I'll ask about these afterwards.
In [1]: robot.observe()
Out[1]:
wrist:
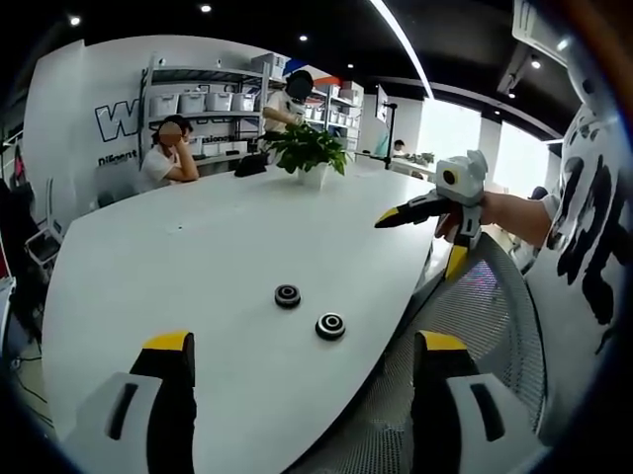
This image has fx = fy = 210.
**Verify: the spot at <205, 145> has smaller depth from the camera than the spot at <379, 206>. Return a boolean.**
false

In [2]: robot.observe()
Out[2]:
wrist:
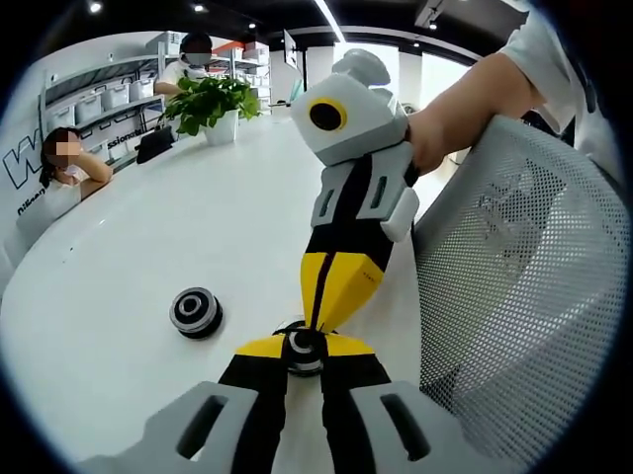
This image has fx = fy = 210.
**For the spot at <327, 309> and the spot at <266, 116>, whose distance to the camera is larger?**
The spot at <266, 116>, I'd say.

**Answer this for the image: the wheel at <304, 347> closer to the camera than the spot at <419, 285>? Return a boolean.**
true

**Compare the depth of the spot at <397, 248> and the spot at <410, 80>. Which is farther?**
My answer is the spot at <410, 80>.

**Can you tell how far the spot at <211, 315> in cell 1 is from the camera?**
Close to 293 mm.

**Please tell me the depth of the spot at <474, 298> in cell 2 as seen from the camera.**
Roughly 136 mm from the viewpoint.

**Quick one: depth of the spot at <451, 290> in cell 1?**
It's about 288 mm away.

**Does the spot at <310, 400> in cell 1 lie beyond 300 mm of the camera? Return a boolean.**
false

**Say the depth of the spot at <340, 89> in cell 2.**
107 mm.

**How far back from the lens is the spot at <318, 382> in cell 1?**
About 222 mm from the camera.

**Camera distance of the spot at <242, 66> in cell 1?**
Maybe 2008 mm.

